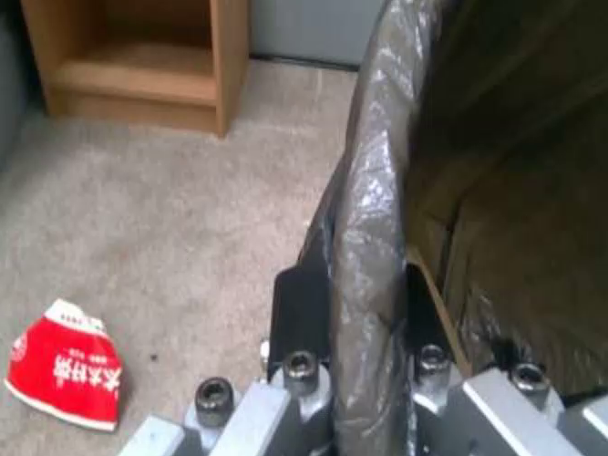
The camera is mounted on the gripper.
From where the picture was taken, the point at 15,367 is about 23 in away.
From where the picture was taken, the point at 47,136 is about 37 in away.
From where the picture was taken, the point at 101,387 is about 22 in away.
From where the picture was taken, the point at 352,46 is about 46 in away.
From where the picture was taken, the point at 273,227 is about 32 in away.
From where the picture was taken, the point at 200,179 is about 35 in away.
